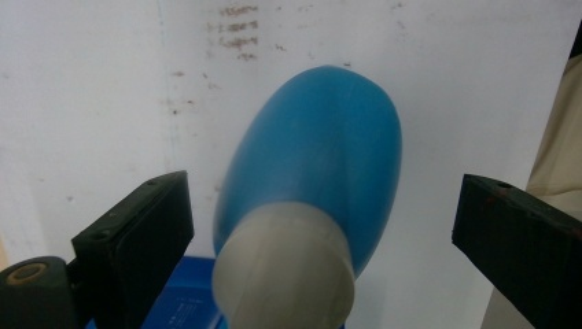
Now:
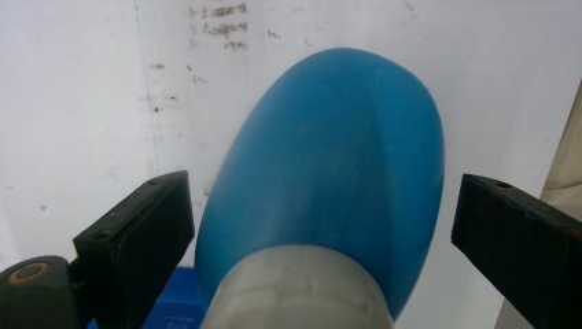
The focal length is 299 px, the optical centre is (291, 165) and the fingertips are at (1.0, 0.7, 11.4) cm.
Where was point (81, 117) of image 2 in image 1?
[108, 117]
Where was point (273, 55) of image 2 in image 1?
[280, 66]
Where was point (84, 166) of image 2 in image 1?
[108, 162]
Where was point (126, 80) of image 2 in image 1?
[150, 85]
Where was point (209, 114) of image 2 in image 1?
[221, 117]
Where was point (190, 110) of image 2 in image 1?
[204, 113]
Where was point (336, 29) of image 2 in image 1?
[336, 44]
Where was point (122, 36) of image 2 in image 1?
[148, 47]
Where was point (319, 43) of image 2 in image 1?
[320, 55]
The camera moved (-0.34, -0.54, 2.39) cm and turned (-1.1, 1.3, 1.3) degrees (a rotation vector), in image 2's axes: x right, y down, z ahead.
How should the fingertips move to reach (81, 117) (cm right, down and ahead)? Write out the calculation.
Same point in image 1: (108, 117)
Lens distortion: small
Corrected for the turn = (108, 117) rotated by (1.1, -1.3, -1.3) degrees = (97, 115)
Disparity in x = 97 - 81 = 16 px
Pixels from centre = 97 - 291 = -194 px
Depth = (focal length * move right - pixels from centre * move ahead) / disparity = (299 * (-0.34) - (-194) * 2.39) / 16 = (-101.66 - (-463.66)) / 16 = 362 / 16 = 22.6 cm
Right of the camera = (x - centre x) * depth / focal length = (81 - 291) * 22.6 / 299 = -15.9 cm
Down from the camera = (y - centre y) * depth / focal length = (117 - 165) * 22.6 / 299 = -3.6 cm
From the fingertips = (right, down, depth) - fingertips = (-15.9, -3.6, 22.6) - (1.0, 0.7, 11.4) = (-16.9, -4.3, 11.2) cm
If I closed now, would that point be between the fingertips? no
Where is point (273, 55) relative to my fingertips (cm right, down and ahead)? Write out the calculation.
Same point in image 1: (280, 66)
Lens distortion: small
Corrected for the turn = (280, 66) rotated by (1.1, -1.3, -1.3) degrees = (271, 60)
Disparity in y = 60 - 55 = 5 px, too small to triangulate
Depth by eye ~ 20.3 cm
Right of the camera = (x - centre x) * depth / focal length = (273 - 291) * 20.3 / 299 = -1.2 cm
Down from the camera = (y - centre y) * depth / focal length = (55 - 165) * 20.3 / 299 = -7.5 cm
From the fingertips = (right, down, depth) - fingertips = (-1.2, -7.5, 20.3) - (1.0, 0.7, 11.4) = (-2.2, -8.2, 8.9) cm
If I closed now, would that point be between the fingertips? no
